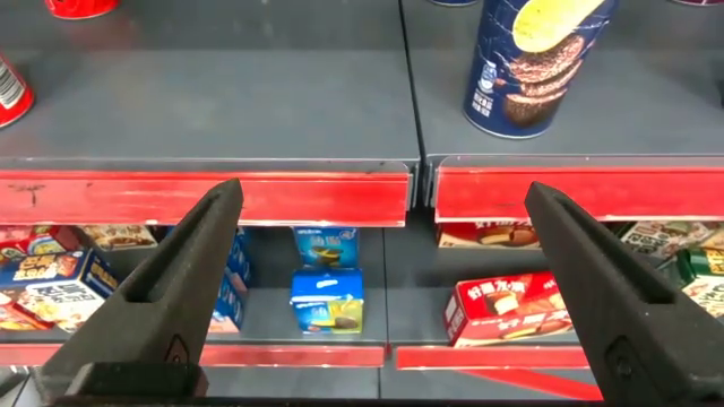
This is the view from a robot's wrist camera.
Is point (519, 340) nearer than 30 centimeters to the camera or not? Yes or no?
No.
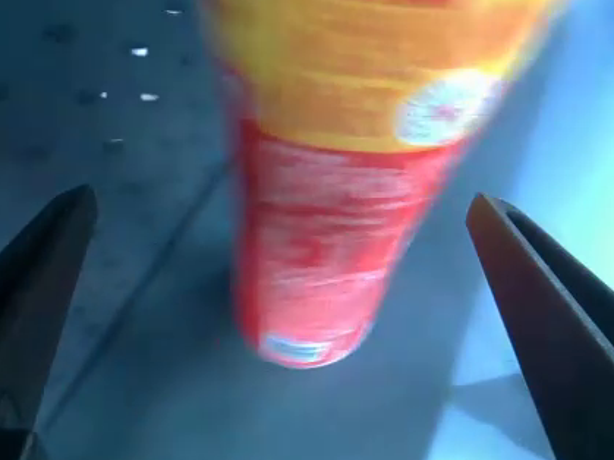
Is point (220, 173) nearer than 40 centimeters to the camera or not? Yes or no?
Yes.
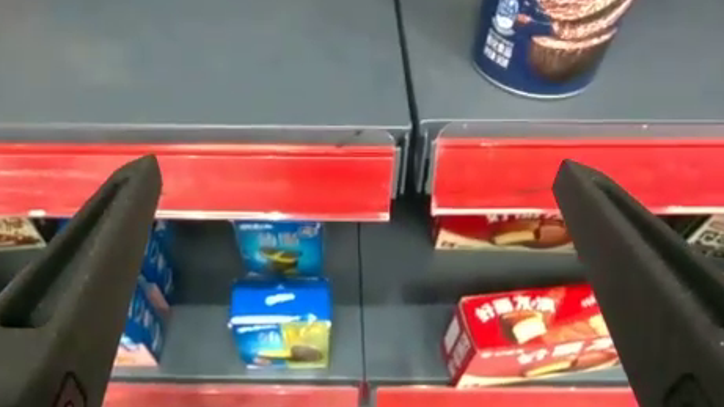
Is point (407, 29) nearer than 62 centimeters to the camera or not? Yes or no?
Yes.
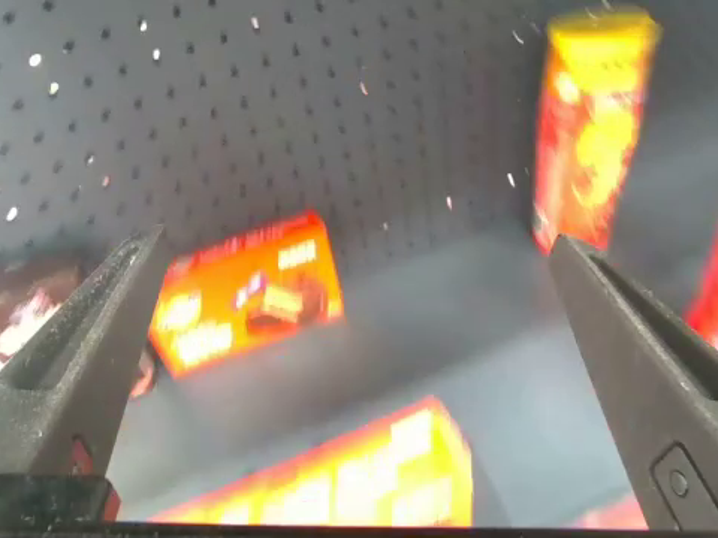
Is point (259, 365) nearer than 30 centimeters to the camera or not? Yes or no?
No.
